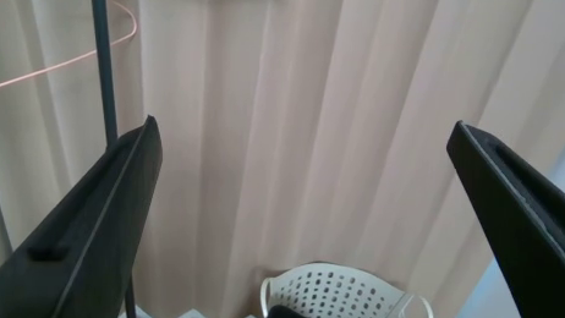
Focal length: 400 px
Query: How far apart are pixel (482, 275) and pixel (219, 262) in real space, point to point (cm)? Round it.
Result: 81 cm.
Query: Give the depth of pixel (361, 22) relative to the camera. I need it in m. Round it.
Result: 0.79 m.
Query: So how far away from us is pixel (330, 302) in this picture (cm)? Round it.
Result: 134 cm.
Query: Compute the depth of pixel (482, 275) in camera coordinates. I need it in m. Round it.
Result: 1.24 m.
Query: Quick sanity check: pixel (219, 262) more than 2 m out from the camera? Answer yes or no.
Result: No.
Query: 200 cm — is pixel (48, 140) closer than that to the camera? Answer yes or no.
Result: Yes.
